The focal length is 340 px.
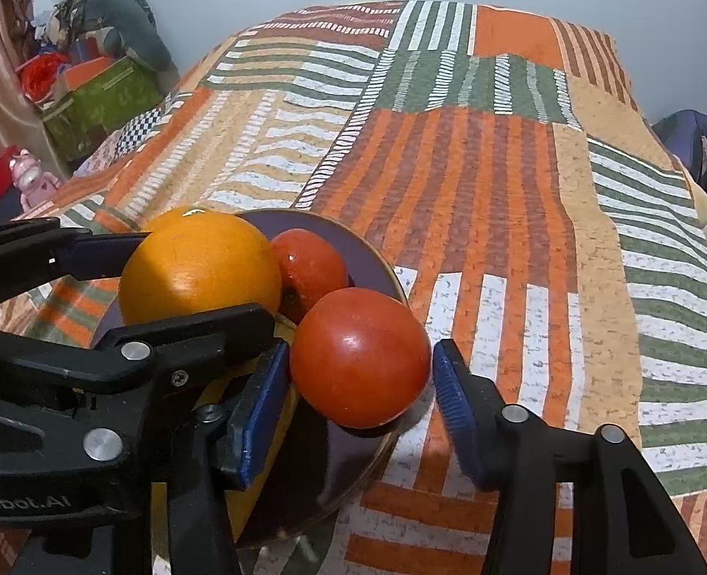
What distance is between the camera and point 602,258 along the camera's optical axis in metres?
0.161

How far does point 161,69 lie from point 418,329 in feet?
5.386

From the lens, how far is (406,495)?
4.49 inches

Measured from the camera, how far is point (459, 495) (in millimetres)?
110

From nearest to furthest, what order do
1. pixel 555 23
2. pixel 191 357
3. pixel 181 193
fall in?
pixel 191 357 → pixel 181 193 → pixel 555 23

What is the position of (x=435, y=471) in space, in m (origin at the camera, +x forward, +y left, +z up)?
(0.118, -0.031, -0.072)

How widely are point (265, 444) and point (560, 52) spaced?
48.0 centimetres

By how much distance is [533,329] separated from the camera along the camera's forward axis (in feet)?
0.480

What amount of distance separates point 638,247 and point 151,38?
162.4 centimetres

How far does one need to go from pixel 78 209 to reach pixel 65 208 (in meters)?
0.027

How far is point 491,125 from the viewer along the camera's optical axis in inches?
9.85

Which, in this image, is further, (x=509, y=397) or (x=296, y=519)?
(x=509, y=397)

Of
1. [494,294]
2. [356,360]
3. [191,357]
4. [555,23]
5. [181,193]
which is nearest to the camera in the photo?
[191,357]

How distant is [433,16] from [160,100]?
1.435 m

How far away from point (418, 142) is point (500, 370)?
0.192 meters

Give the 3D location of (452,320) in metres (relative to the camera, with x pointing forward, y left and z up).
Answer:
(0.157, -0.047, -0.016)

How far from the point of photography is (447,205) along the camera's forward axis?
20.7cm

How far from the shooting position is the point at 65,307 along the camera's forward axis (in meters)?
0.213

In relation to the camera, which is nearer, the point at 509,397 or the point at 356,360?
the point at 356,360

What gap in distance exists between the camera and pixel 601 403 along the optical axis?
11.7 cm

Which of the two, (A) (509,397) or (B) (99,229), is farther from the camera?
(B) (99,229)

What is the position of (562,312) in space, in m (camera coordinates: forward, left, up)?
(0.148, -0.104, -0.014)

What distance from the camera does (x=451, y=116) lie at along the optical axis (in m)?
0.263
